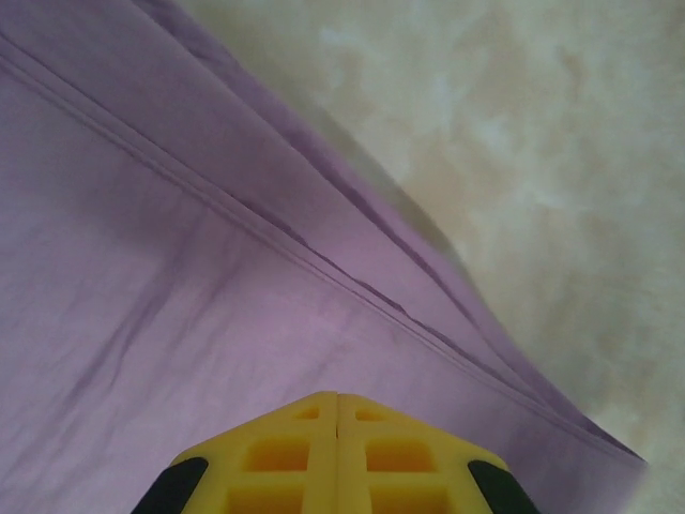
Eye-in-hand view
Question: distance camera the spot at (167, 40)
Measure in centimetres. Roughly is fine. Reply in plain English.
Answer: The camera is 11 cm from the spot at (167, 40).

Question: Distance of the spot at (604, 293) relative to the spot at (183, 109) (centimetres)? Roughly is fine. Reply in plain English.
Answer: Somewhere around 25 cm.

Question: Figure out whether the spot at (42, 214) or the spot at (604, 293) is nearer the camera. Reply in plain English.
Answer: Closer: the spot at (42, 214)

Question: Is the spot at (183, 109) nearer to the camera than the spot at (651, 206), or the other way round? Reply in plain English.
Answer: The nearer one is the spot at (183, 109).

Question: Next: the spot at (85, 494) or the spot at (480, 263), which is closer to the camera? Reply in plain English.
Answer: It's the spot at (85, 494).

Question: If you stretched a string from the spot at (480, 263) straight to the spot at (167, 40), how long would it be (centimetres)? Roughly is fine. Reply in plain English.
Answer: Estimated: 15 cm.

